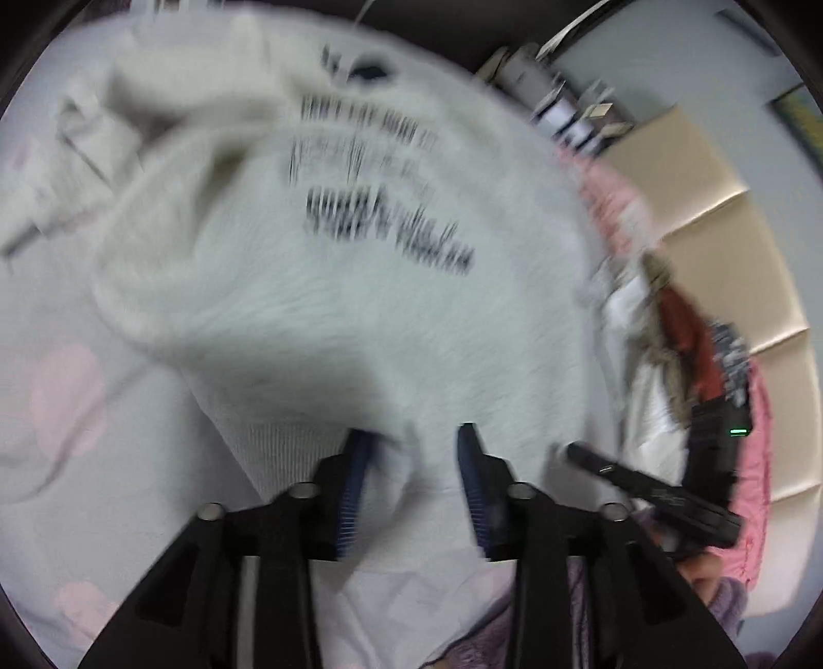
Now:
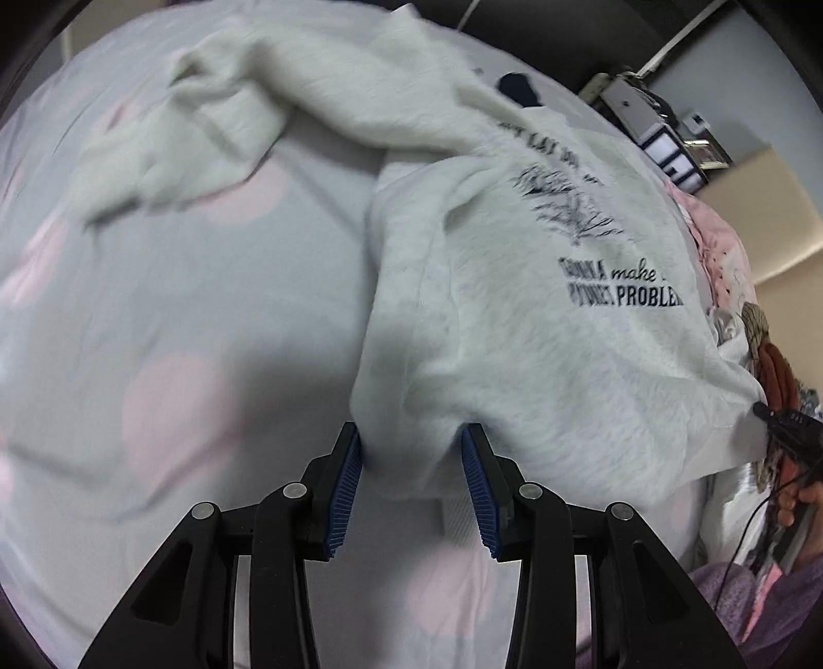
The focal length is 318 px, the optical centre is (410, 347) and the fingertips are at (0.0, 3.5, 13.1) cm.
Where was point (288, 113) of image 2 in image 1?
[145, 131]
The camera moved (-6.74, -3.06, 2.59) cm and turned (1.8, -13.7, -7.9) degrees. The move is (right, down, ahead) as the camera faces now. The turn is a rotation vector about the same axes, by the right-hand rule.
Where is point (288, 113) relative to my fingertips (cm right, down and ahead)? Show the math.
In image 1: (145, 131)
Lens distortion: too large to triangulate
Estimated depth ≈ 18.9 cm
Right of the camera ≈ -9.8 cm
Down from the camera ≈ -18.8 cm
From the fingertips = (right, down, depth) - fingertips = (-9.8, -18.8, 18.9) - (0.0, 3.5, 13.1) = (-9.8, -22.3, 5.8) cm
Between the fingers? no
